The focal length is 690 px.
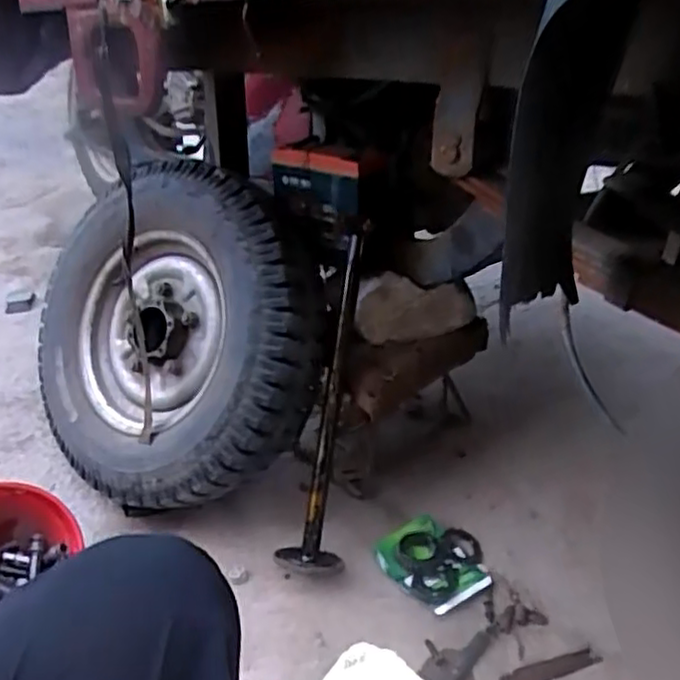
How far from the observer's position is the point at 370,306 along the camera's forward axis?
105.6cm

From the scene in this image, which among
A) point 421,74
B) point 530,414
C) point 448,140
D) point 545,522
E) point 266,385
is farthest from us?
point 530,414

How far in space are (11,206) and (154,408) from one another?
1690 millimetres

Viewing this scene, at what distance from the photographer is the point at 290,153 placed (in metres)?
1.09

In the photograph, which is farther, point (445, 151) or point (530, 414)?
point (530, 414)

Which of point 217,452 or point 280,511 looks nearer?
point 217,452

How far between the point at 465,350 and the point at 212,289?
1.398 feet

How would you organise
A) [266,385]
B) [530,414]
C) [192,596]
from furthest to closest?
[530,414] > [266,385] > [192,596]

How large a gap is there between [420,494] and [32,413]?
80.1cm

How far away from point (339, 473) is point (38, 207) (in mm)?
1879

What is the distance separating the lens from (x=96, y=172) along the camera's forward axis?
2225mm

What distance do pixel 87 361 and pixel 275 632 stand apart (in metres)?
0.57

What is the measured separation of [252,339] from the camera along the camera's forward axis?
3.234 ft

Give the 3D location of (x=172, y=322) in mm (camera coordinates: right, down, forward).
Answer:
(-267, -28, 1101)

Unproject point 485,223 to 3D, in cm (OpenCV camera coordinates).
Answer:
(19.8, -15.9, 94.1)

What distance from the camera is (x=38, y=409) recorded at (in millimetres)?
1408

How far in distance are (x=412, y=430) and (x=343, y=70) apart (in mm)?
672

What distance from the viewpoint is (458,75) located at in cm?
88.8

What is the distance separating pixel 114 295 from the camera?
1.17 meters

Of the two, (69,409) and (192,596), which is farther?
(69,409)

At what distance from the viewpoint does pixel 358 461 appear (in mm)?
1255

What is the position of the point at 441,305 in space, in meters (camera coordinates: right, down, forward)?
(0.165, -0.056, 1.122)

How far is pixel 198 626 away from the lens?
38.5 centimetres
